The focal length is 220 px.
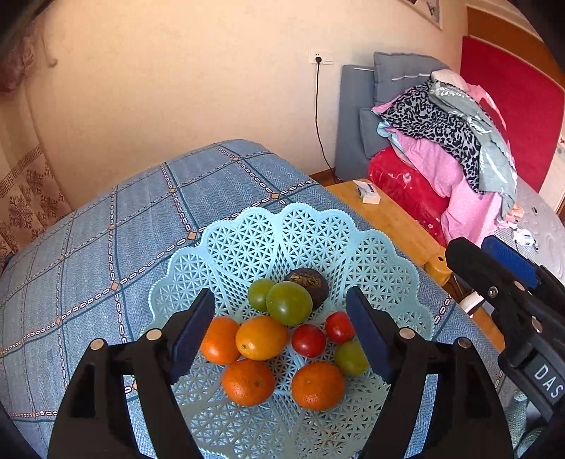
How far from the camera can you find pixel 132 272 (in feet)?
0.749

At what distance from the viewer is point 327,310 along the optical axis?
187 mm

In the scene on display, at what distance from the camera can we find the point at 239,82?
875 mm

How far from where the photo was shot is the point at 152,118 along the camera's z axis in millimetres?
773

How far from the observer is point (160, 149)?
35.15 inches

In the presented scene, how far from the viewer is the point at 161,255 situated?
238 millimetres

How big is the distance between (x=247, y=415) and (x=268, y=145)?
1270 millimetres

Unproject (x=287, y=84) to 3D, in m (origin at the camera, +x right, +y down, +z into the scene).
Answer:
(0.039, -0.821, 0.993)

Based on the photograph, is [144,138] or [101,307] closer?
[101,307]

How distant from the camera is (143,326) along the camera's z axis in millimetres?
183

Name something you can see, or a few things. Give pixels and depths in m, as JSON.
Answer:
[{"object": "blue checked tablecloth", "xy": [106, 229], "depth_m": 0.282}]

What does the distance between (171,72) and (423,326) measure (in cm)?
112.1

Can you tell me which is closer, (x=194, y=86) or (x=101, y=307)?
(x=101, y=307)

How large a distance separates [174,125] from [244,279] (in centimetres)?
97.4

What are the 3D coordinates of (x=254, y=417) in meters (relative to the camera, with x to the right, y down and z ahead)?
(-0.019, 0.139, 0.120)

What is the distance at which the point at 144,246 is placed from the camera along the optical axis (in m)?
0.253

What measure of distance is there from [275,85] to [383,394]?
1.253 metres

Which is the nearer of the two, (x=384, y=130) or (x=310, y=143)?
(x=384, y=130)
